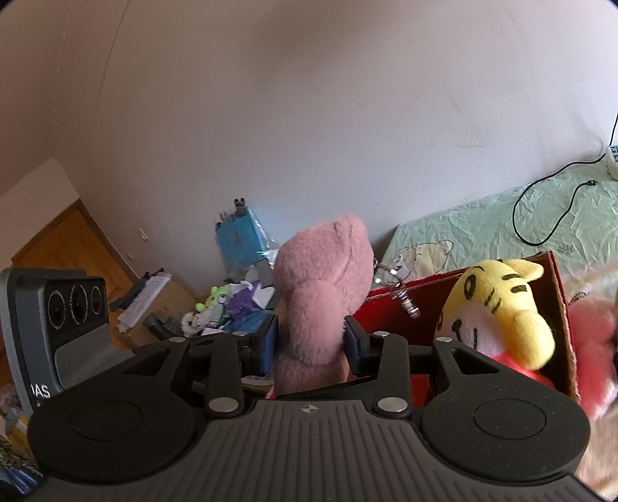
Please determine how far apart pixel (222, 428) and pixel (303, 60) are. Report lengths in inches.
Approximately 27.7 in.
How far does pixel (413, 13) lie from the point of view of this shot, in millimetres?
Somewhere near 397 mm.
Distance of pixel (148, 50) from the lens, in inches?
Around 27.4 in.
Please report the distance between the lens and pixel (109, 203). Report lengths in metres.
1.568 m from the camera.
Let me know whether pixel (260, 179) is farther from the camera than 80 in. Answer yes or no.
no
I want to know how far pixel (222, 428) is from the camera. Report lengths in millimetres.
48 mm, roughly.
